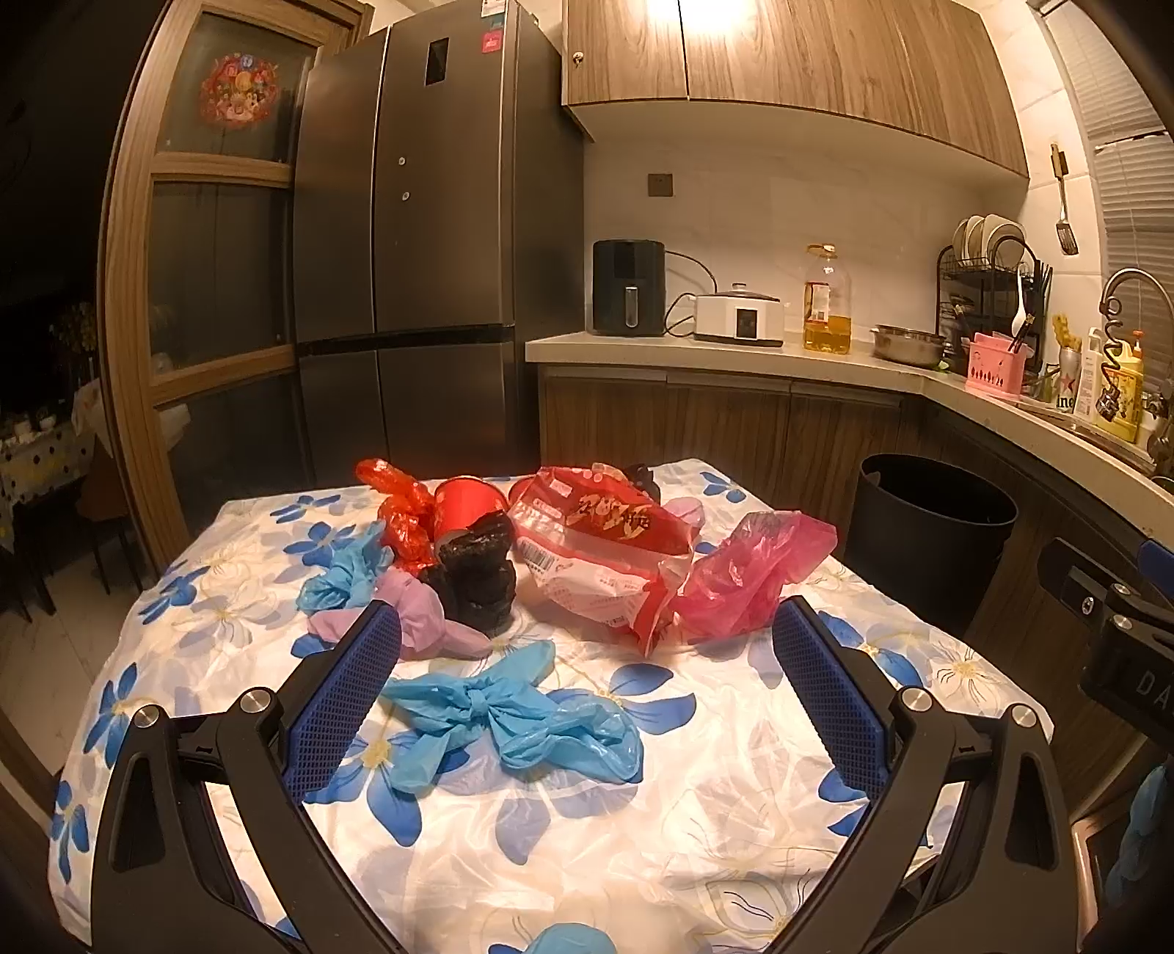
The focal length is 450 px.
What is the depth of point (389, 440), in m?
1.121
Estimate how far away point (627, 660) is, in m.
0.301
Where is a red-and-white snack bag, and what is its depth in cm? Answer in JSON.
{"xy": [601, 548], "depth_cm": 33.0}
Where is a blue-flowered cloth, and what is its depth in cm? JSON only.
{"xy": [695, 856], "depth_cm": 16.1}
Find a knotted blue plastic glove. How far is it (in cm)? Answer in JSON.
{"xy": [585, 733], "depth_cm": 22.9}
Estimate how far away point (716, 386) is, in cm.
100.2
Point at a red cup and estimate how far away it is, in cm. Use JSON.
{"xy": [462, 498], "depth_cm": 41.3}
